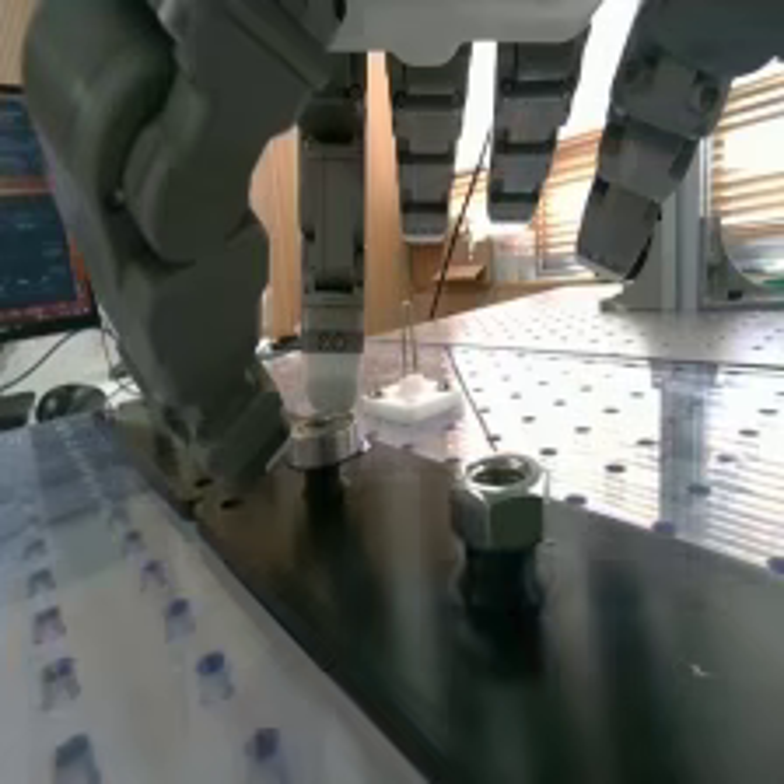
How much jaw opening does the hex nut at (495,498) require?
approx. 0.016m
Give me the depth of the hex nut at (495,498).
approx. 0.089m
